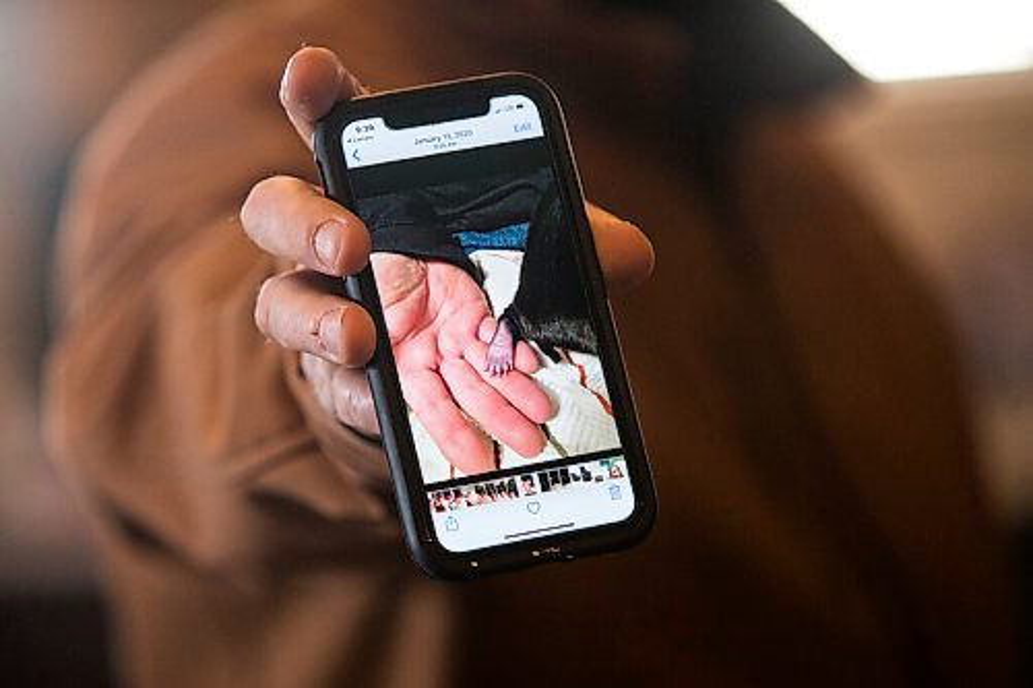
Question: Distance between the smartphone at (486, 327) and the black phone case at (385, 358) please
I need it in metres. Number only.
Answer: 0.033

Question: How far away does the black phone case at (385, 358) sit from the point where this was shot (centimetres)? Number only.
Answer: 79.7

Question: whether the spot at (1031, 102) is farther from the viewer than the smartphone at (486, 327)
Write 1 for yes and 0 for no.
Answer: 1

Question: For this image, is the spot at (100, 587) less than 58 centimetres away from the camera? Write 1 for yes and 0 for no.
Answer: 0

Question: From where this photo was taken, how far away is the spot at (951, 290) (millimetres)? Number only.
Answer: 976

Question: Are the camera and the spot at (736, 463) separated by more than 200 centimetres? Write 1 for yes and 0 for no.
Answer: 0

